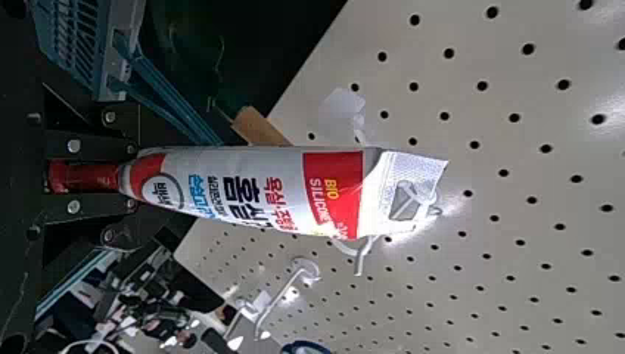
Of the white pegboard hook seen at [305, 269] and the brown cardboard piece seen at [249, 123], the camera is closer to the brown cardboard piece.
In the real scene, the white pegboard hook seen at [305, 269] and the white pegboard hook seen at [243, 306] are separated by 19 cm, point to point.
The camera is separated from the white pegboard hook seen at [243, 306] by 49 cm.
